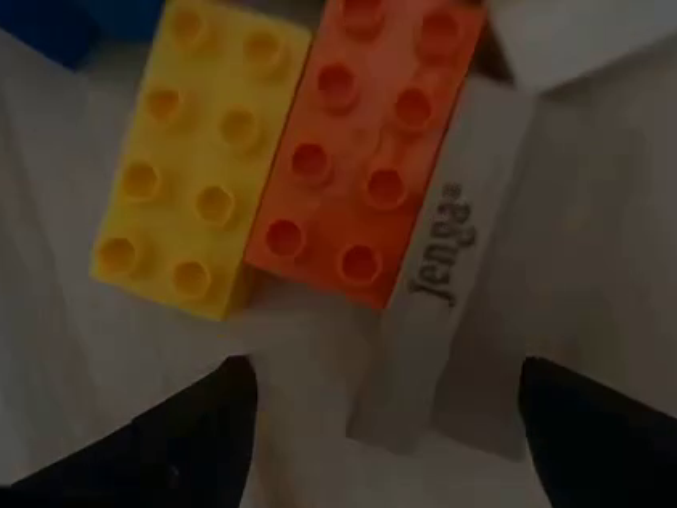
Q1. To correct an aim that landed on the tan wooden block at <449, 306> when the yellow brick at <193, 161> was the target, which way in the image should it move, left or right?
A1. Left

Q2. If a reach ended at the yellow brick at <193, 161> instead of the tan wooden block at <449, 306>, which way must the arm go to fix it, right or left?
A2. Right

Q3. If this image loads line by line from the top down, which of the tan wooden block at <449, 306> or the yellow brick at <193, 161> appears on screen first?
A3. The yellow brick

